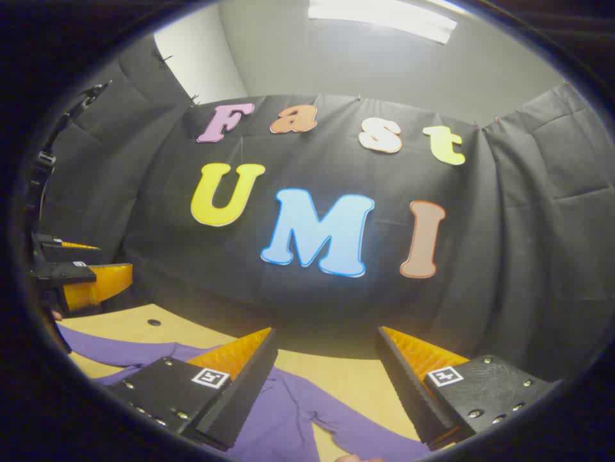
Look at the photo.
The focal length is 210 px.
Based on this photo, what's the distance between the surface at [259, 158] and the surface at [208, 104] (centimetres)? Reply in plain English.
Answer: Straight-line distance, the surface at [259, 158] to the surface at [208, 104]: 68.4 centimeters.
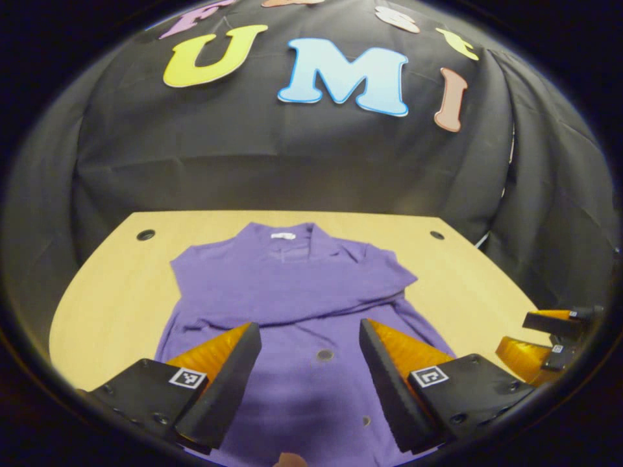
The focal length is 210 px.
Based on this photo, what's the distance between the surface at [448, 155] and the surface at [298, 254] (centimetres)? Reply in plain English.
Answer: Straight-line distance, the surface at [448, 155] to the surface at [298, 254]: 65.7 centimeters.
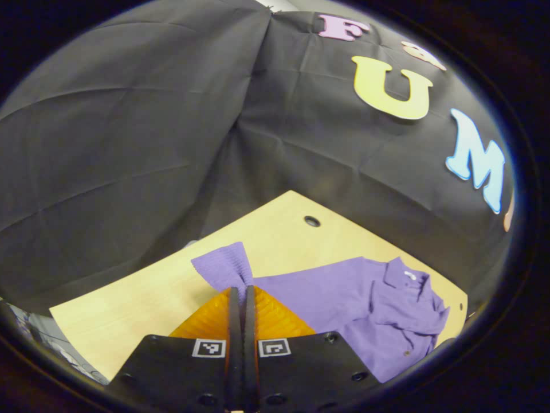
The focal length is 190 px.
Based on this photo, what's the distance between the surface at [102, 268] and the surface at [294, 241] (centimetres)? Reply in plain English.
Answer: Straight-line distance, the surface at [102, 268] to the surface at [294, 241]: 85.9 centimeters.
